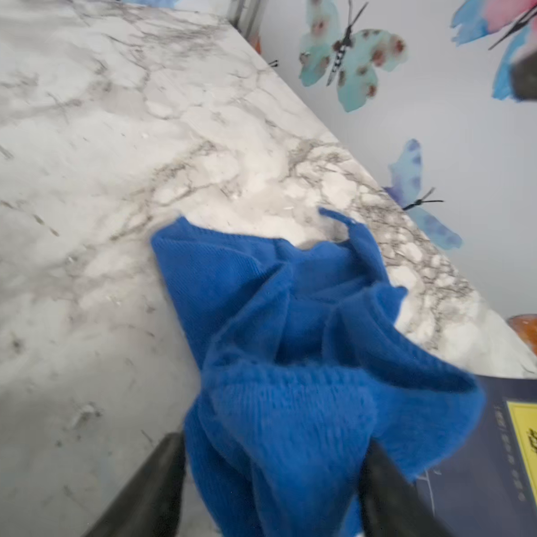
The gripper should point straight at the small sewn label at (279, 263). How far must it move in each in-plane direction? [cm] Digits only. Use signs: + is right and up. no small sewn label in view
Locate a yellow label with one point. (531, 463)
